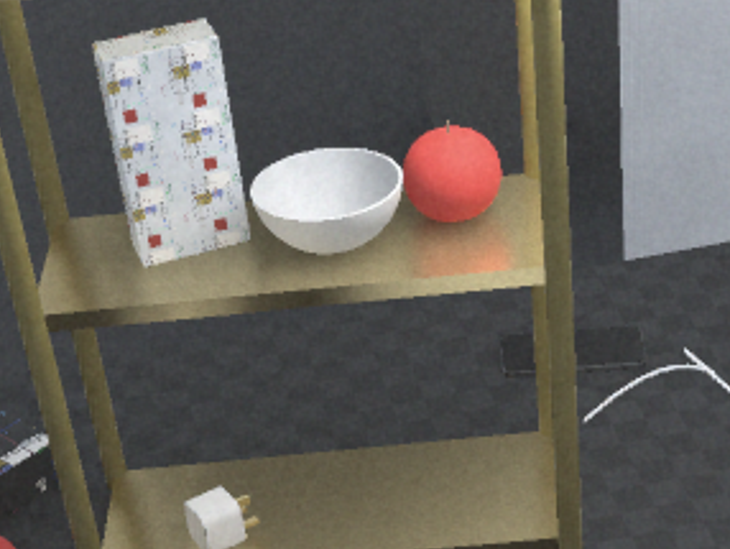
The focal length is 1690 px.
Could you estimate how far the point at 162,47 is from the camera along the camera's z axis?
51.81 inches

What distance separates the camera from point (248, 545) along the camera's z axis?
4.955ft

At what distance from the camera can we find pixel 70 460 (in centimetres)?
141.1

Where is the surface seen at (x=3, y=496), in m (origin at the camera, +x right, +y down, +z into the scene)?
(-0.343, 0.211, 1.600)

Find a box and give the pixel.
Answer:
[172,141]

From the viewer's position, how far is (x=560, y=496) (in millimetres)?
1442

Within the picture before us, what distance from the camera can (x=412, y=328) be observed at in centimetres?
182.2

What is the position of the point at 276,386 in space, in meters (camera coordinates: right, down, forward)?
(-0.091, 0.117, 1.752)

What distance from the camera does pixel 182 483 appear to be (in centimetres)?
159.8

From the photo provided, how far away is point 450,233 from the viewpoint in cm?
139.3

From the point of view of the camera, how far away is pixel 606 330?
5.786 feet

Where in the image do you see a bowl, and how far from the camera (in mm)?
(327, 195), 1439 mm

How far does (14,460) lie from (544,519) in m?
0.51

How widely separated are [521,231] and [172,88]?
0.30 meters
